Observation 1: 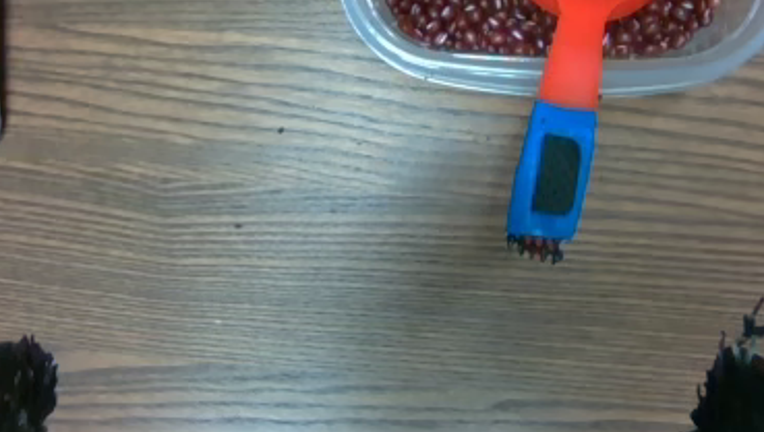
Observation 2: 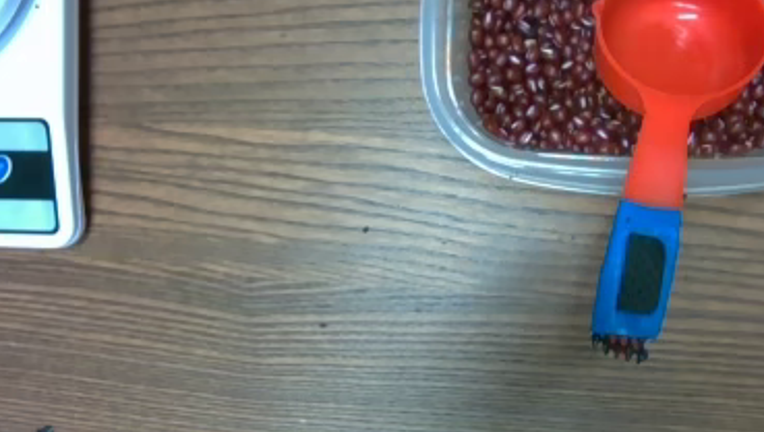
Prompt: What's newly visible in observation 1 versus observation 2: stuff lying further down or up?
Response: Down.

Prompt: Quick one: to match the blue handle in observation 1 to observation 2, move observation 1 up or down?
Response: Down.

